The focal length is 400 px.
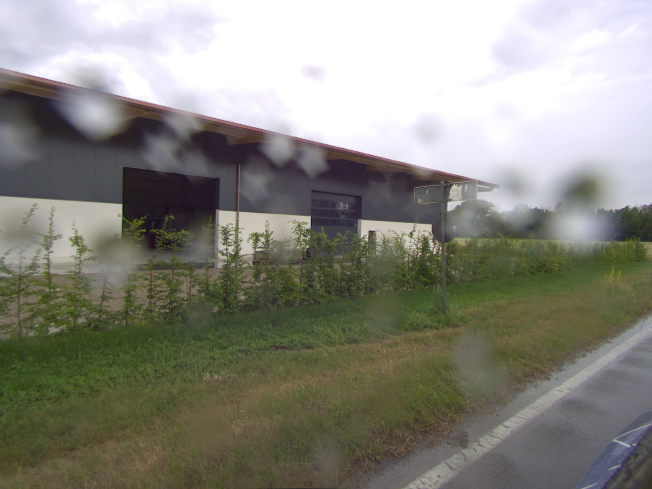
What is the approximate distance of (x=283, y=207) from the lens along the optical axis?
29253mm

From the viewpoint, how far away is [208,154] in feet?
81.7

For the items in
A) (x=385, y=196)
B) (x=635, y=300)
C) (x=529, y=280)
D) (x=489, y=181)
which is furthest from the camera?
(x=489, y=181)

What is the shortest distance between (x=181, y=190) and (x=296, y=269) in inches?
1613

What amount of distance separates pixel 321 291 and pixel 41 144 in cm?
1756

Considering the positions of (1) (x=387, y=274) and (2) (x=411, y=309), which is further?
(1) (x=387, y=274)

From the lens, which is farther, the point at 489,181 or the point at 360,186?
the point at 489,181

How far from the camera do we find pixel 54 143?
19075mm

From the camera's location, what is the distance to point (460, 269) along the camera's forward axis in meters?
14.9

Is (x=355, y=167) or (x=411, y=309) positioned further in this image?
(x=355, y=167)

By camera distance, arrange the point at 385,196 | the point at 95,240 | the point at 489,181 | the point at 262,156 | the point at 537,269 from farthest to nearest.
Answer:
the point at 489,181 → the point at 385,196 → the point at 262,156 → the point at 95,240 → the point at 537,269

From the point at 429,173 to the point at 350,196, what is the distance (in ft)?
27.7

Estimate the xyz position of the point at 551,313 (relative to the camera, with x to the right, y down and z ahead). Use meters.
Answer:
(4.48, 1.33, 8.40)

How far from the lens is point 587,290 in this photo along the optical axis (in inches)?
516

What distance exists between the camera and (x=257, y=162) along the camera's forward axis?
1082 inches

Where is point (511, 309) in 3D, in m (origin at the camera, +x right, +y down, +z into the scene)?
(4.31, 1.47, 9.76)

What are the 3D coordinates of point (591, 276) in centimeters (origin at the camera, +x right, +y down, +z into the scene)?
(1250, 144, 1992)

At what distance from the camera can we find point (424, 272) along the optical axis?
12643 mm

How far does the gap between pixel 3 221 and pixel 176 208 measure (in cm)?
2844

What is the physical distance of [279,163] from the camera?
28.8m

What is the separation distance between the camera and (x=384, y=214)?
1478 inches

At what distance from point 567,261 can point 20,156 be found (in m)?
27.5

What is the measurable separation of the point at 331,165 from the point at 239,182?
8.85 metres
